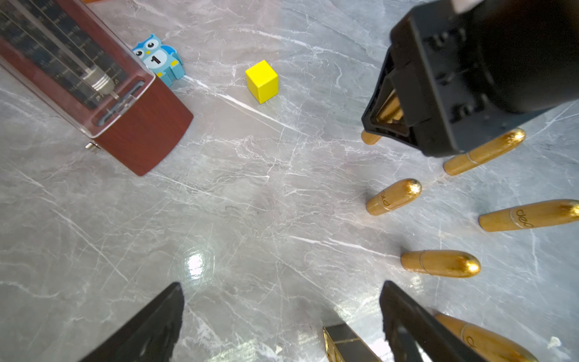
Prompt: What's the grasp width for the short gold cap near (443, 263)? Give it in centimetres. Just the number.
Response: 1.9

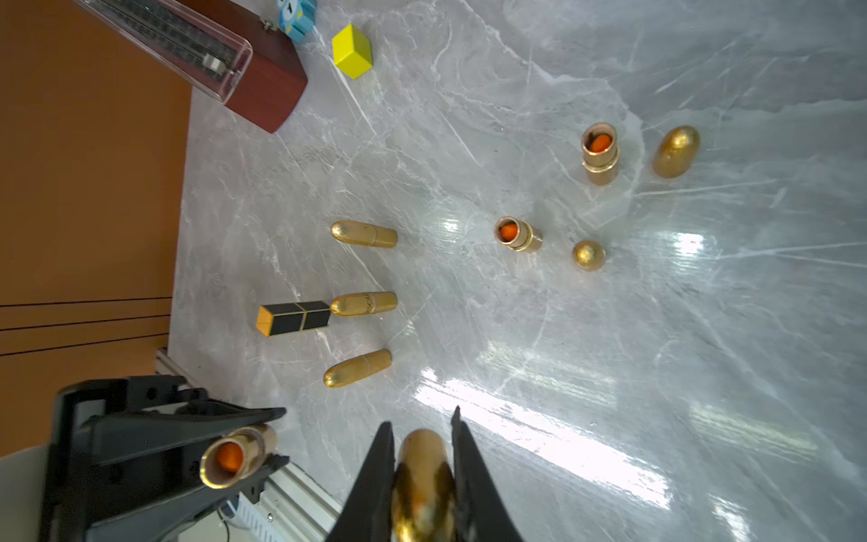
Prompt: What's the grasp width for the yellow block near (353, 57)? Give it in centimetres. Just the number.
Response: 4.4

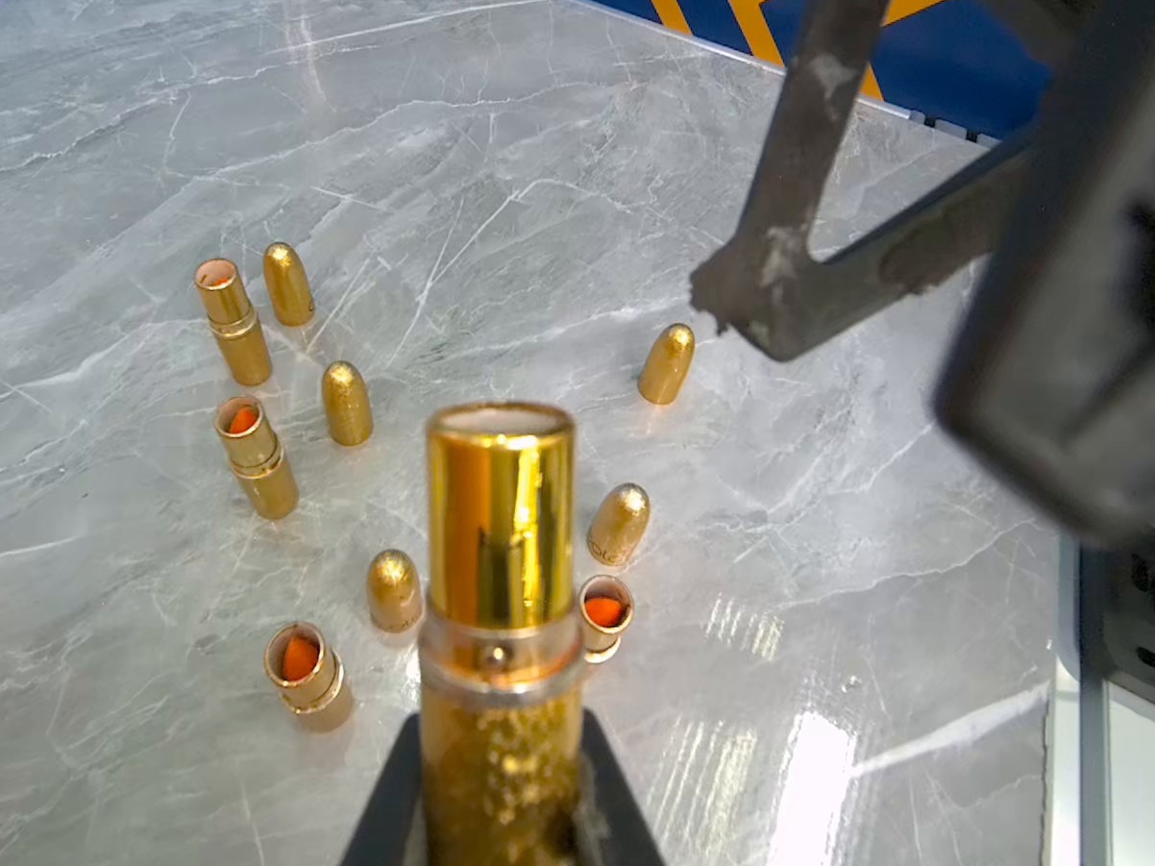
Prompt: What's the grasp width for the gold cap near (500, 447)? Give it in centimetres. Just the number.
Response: 1.5

